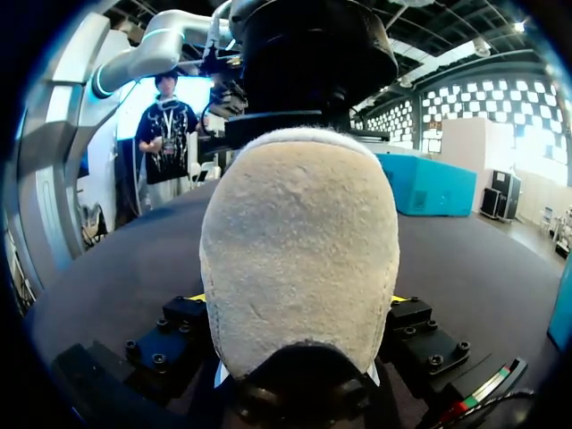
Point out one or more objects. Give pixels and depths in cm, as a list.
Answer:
- white shoe (299, 269): 5.0 cm

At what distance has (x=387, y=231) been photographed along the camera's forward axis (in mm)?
56

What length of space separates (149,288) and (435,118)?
22.712 ft

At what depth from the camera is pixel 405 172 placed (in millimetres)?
389

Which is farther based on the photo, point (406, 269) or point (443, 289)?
point (406, 269)

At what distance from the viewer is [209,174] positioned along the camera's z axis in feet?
12.122

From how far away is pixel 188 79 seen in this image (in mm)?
1308

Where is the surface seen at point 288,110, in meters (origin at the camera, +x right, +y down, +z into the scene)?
(-0.006, -0.064, 0.097)

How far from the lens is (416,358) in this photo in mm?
40

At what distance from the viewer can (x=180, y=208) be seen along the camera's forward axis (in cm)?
39.8

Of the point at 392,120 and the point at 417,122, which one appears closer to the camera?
the point at 417,122

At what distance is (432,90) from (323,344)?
7271 mm

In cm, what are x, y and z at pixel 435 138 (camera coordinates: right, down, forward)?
(433.0, -255.5, 436.4)

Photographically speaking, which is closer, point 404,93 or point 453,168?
point 453,168

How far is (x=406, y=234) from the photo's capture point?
29.2 centimetres

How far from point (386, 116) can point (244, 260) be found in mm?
7943

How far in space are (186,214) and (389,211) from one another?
0.407 metres

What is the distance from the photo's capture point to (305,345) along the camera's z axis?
4.7 cm
